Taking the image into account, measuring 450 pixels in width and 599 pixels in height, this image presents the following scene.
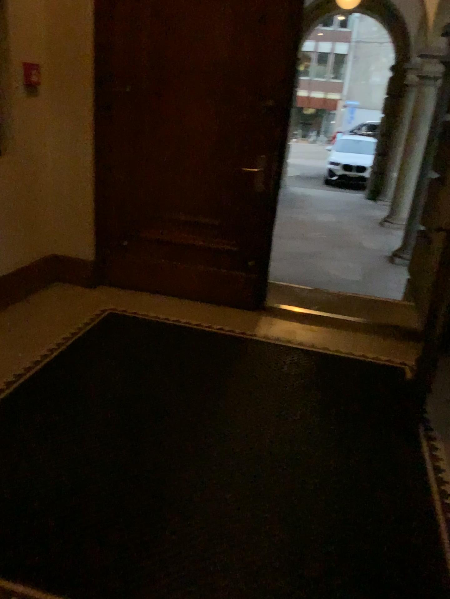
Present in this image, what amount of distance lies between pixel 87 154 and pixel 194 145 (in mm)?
809

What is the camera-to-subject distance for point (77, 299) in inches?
141

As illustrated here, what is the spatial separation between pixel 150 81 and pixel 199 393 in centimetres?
214

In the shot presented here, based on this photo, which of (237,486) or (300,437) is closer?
(237,486)

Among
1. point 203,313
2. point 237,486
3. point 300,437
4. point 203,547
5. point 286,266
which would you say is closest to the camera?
point 203,547

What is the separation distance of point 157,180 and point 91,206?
21.7 inches

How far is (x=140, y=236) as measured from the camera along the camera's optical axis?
3.76 meters

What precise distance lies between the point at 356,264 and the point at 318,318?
1538 millimetres

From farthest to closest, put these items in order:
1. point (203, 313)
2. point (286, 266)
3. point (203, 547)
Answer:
point (286, 266) > point (203, 313) > point (203, 547)

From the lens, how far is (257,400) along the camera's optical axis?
8.55 feet

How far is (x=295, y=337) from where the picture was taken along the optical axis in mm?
3357

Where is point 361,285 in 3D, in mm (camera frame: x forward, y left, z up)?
(4445, -1228, 67)

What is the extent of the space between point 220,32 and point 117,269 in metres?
1.83

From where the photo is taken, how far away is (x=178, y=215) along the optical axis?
3.66 meters

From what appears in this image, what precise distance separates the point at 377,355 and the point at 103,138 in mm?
2431

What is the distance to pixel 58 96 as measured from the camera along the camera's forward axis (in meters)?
3.46

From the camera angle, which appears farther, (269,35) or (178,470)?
(269,35)

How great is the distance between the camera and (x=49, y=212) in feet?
12.2

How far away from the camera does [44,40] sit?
10.8 ft

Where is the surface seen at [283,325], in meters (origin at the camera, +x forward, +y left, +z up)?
(3.51, -0.42, -0.23)

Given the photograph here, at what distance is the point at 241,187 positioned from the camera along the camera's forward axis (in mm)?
3459

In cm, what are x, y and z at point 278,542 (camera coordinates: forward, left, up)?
(175, -19, -89)
